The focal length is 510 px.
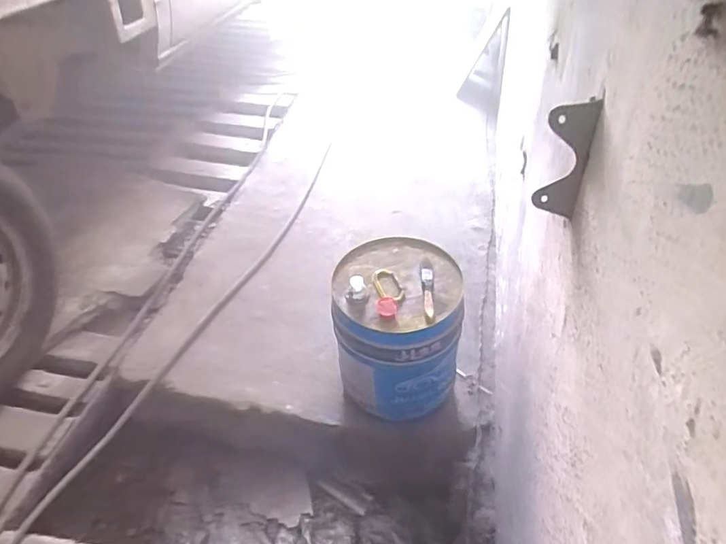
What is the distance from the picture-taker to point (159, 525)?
3.971ft

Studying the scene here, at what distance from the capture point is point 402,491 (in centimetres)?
125.3

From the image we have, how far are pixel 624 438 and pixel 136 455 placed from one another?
124.0 cm

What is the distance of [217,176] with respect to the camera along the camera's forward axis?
1915 millimetres

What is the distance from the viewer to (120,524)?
120.1 cm

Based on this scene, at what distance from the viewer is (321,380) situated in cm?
125.5

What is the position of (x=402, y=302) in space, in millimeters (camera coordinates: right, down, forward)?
(75, 59, 975)

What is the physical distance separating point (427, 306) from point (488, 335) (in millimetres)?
462

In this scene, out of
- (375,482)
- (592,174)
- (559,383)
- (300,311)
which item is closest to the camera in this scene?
(592,174)

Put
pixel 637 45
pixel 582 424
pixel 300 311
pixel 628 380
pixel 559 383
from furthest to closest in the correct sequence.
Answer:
pixel 300 311 > pixel 559 383 > pixel 582 424 > pixel 637 45 > pixel 628 380

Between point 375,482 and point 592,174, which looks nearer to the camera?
point 592,174

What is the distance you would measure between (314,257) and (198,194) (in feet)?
1.689

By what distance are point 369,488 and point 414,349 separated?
50.2 centimetres

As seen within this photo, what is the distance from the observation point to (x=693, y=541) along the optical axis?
268 millimetres

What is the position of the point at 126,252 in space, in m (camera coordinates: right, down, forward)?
(-0.712, -0.058, 1.534)

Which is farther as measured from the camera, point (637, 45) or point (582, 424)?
point (582, 424)

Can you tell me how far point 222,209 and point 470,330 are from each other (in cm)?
89.6

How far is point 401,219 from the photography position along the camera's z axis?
167.9 cm

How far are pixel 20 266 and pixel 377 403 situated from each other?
2.969 ft

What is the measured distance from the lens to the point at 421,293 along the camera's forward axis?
99.4 cm

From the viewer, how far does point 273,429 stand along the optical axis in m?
1.235

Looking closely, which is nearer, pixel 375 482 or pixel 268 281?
pixel 375 482

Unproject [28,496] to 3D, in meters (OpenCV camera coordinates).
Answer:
(-0.695, 0.467, 1.061)
